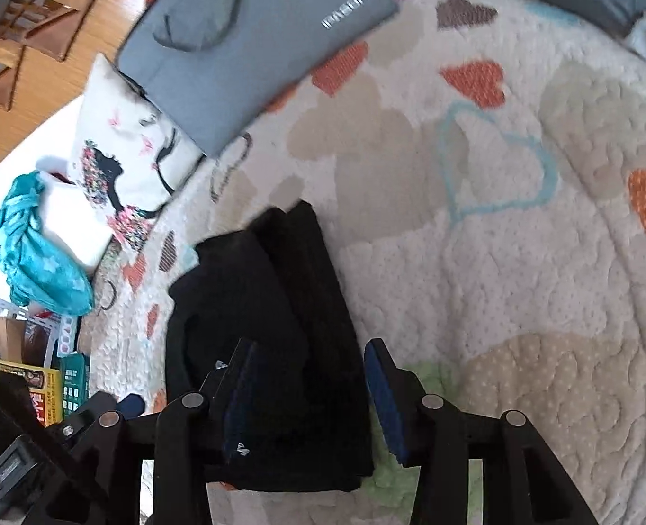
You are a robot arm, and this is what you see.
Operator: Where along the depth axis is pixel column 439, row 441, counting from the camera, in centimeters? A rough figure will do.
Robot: approximately 6 cm
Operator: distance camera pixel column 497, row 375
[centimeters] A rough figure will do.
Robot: approximately 11 cm
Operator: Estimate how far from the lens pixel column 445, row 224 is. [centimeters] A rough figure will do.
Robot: approximately 16 cm
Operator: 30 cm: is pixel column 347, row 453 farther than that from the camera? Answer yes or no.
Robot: no
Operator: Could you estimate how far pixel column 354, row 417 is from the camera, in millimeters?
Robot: approximately 143 mm
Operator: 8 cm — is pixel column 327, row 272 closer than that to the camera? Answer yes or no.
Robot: no
